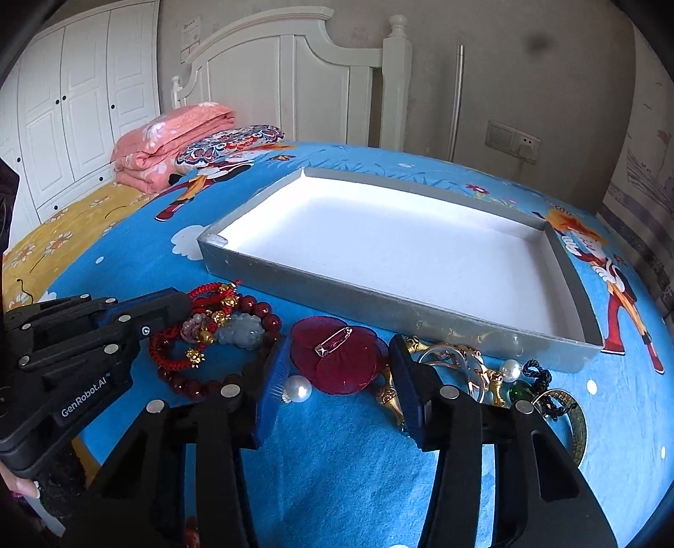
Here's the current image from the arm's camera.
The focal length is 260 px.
- What's the range from the camera to the spot at x=393, y=321 in cm? Format: JSON
- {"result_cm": 14.4}
- What's the range from the camera to the spot at x=278, y=420 in cm? Format: JSON
- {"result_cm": 11.0}
- What's the range from the camera to the spot at x=128, y=196 in cm? Format: JSON
- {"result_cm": 81.8}
- What's the range from the camera to the spot at x=140, y=411 in cm? Format: JSON
- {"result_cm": 10.1}
